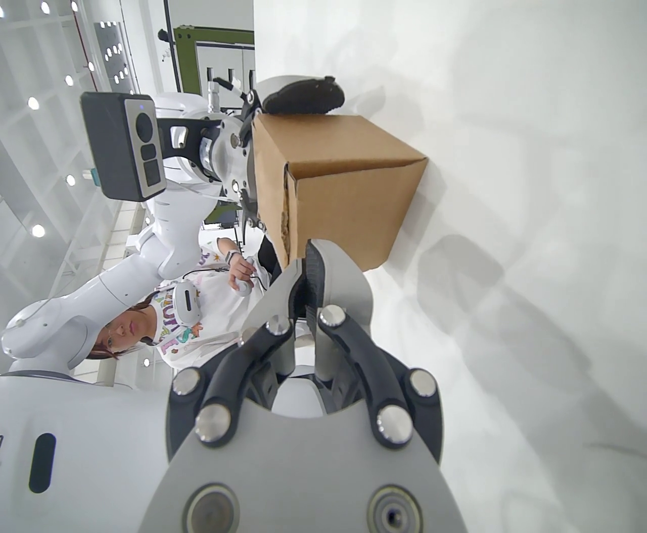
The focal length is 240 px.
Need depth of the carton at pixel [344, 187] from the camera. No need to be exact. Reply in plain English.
From where the picture was taken, the carton at pixel [344, 187] is about 12 cm away.
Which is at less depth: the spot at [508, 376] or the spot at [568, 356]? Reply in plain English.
Between the spot at [508, 376] and the spot at [568, 356], the lens is nearest to the spot at [568, 356].
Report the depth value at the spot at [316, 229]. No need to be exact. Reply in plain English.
The distance from the camera to the spot at [316, 229] is 13 cm.
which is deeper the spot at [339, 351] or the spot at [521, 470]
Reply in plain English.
Given the spot at [339, 351] and the spot at [521, 470], the farther one from the lens is the spot at [521, 470].
